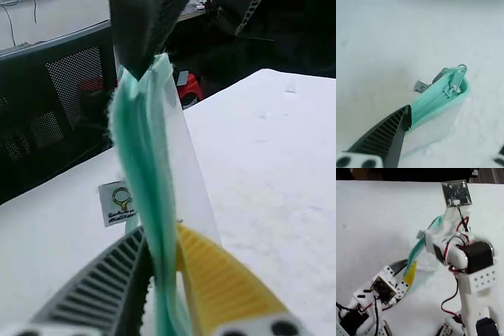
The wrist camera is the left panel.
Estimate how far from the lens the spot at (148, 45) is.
Depth: 5.0 inches.
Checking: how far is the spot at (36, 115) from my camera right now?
Looks like 22.2 inches.
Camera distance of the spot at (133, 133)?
About 5.1 inches from the camera.
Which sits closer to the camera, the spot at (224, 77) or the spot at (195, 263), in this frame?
The spot at (195, 263), I think.
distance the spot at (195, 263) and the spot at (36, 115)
20.6 inches
